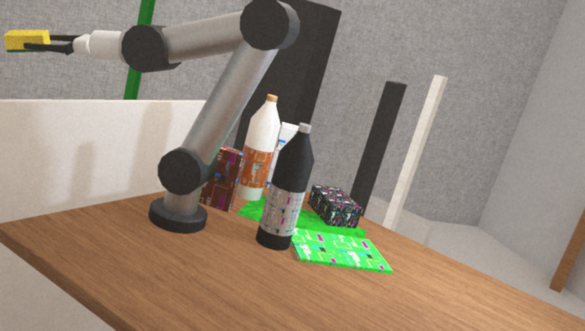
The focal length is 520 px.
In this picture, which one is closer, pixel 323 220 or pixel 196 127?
pixel 196 127

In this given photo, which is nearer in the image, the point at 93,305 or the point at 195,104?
the point at 93,305

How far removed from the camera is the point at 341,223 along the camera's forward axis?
152.8 centimetres

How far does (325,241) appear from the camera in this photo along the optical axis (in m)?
1.382

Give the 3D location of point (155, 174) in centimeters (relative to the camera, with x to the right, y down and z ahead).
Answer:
(-47.3, 3.0, 180.1)

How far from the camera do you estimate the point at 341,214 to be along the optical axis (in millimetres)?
1519

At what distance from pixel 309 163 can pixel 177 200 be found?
0.320 metres

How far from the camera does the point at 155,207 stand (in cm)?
123.3

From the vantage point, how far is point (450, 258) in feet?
5.024

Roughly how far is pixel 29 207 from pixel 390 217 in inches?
73.85

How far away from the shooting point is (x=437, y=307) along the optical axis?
1.212 m

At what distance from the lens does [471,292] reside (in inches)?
52.92

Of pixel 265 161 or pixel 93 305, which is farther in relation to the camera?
pixel 265 161

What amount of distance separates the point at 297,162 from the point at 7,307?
0.964m

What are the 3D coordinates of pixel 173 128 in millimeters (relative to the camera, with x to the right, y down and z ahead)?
(-409, -127, 1792)

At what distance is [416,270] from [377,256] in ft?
0.362

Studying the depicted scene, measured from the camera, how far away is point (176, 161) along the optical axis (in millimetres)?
1181
